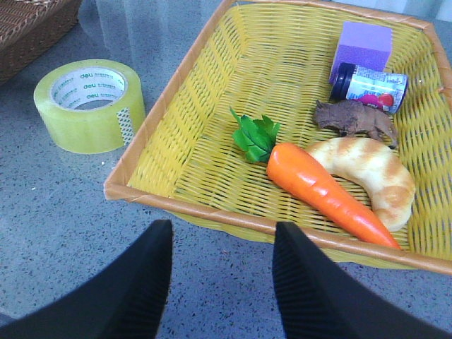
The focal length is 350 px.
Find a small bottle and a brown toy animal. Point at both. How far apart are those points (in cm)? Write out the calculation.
Small bottle: pixel (380, 90), depth: about 39.9 cm
Brown toy animal: pixel (347, 116), depth: about 38.4 cm
Offset across the image: about 5.2 cm
Depth offset = 39.9 - 38.4 = 1.5 cm
Total distance = sqrt(offset across the image^2 + depth offset^2) = sqrt(5.2^2 + 1.5^2) = 5.4 cm
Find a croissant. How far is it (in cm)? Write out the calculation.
Location: (364, 162)
Opposite edges: (336, 138), (411, 210)
Apparent size = sqrt((411 - 336)^2 + (210 - 138)^2) = 104 px
Actual size: about 9.4 cm
Depth = focal length * actual size / apparent size = 350 * 9.4 / 104 = 31.6 cm
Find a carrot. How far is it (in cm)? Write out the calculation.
Location: (294, 169)
Opposite edges: (297, 198), (324, 168)
Apparent size = sqrt((324 - 297)^2 + (198 - 168)^2) = 40 px
Actual size: about 3.7 cm
Depth = focal length * actual size / apparent size = 350 * 3.7 / 40 = 32.4 cm
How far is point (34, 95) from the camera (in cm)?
35.9
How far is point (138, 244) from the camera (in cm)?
9.3
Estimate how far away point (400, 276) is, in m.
0.297
